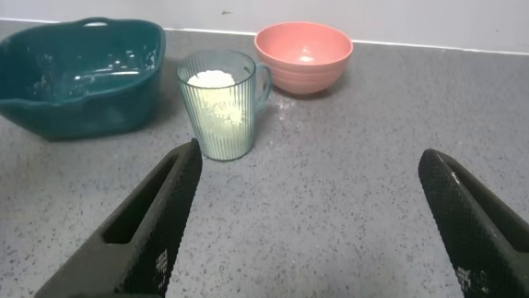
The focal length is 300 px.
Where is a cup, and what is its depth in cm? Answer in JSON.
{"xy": [225, 107], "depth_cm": 30.7}
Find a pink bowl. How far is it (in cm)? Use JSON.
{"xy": [304, 50], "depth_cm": 51.4}
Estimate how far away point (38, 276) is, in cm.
26.5
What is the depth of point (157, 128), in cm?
41.0
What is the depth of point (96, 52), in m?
0.460
